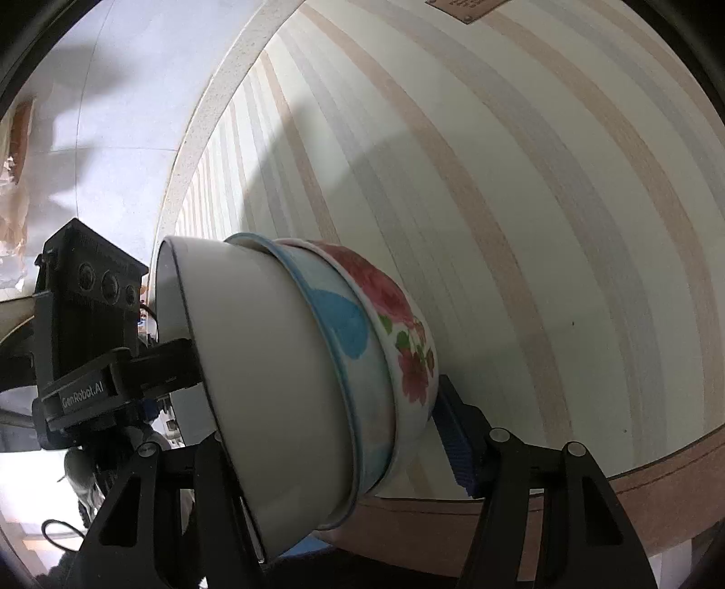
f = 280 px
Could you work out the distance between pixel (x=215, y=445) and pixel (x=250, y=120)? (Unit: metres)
Measured point to point, pixel (x=215, y=445) and pixel (x=250, y=120) are 0.270 metres apart.
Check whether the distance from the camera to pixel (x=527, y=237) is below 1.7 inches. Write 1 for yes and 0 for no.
0
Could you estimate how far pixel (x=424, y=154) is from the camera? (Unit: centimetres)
The z-distance from the camera to pixel (x=424, y=154) is 10.5 centimetres.
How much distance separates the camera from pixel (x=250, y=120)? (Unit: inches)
The distance between the lens and pixel (x=250, y=120) is 8.2 inches.
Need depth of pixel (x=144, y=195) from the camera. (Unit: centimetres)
In camera coordinates, pixel (x=144, y=195) has a depth of 33.4 centimetres.
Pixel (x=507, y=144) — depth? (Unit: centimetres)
The range from the camera to pixel (x=507, y=144) is 8.1 centimetres.
